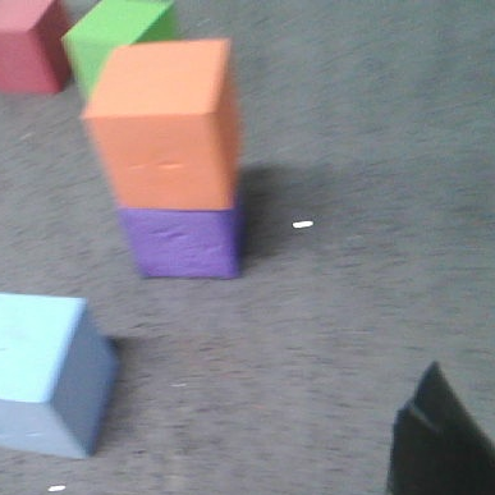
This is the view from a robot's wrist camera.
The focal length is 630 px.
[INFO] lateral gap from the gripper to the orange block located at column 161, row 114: 0.6 cm to the left.
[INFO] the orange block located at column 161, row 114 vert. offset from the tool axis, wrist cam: 4.6 cm up.
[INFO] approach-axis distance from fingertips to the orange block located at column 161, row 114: 20.1 cm.
